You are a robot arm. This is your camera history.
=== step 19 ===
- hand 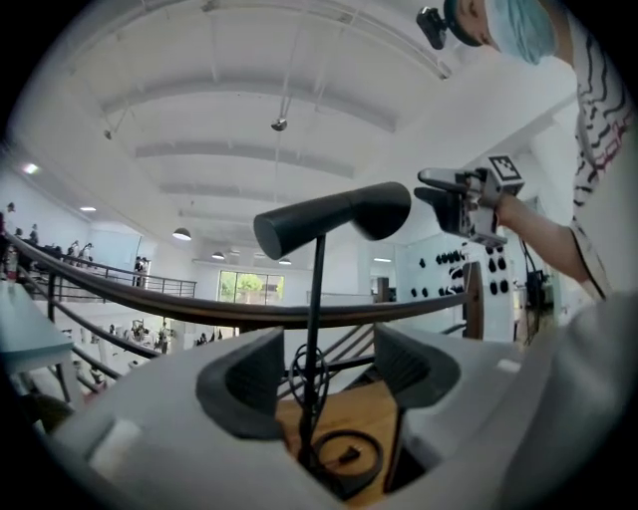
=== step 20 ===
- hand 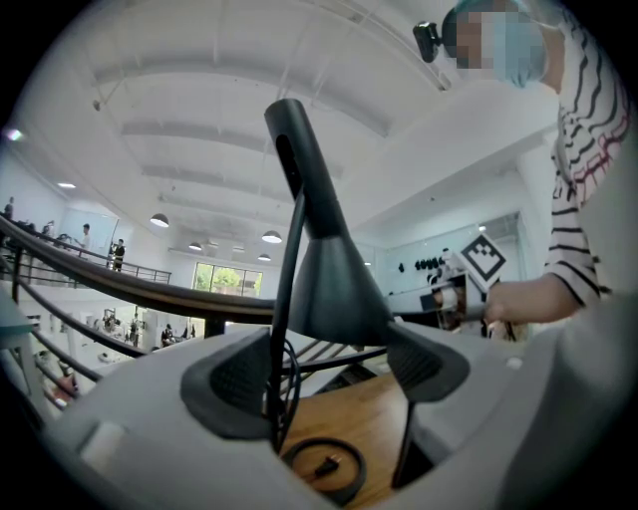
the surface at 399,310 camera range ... 0.5 feet
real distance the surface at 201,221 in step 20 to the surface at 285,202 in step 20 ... 12.6 feet
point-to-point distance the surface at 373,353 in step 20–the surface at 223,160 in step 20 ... 15.5 feet
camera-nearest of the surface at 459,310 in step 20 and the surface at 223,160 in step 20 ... the surface at 459,310 in step 20
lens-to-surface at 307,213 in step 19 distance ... 0.5 feet
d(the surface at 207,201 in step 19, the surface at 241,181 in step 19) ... 5.2 feet
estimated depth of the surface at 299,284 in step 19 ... 22.0 feet
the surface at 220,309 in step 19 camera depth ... 1.4 feet
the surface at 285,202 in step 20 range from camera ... 15.3 feet
